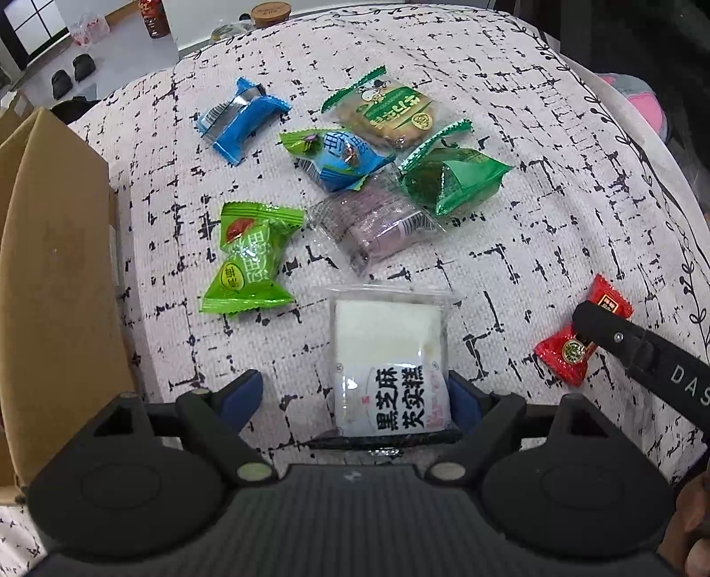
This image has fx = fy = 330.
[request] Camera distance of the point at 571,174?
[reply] ~0.184 meters.
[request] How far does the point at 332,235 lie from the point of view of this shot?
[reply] ~0.168 meters.
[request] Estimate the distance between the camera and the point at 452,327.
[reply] ~0.164 meters.
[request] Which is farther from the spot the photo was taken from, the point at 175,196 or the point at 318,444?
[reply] The point at 175,196.
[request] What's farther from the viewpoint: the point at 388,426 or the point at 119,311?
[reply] The point at 119,311.
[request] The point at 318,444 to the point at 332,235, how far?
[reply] ~0.102 meters.
